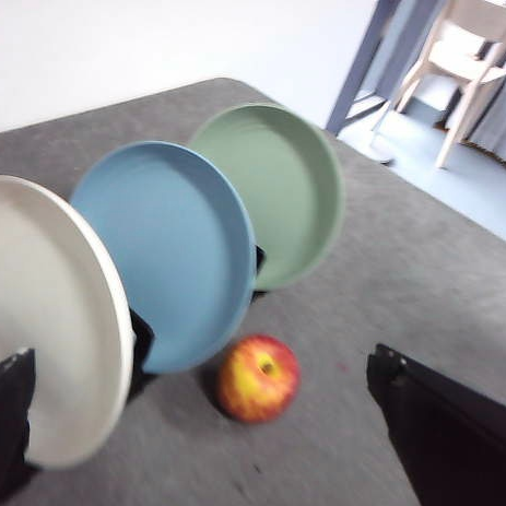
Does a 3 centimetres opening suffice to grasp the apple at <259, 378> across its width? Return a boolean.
False
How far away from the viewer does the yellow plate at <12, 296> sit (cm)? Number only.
38.3
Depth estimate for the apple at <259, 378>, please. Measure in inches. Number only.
16.9
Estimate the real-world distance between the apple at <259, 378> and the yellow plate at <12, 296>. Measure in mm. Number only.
214
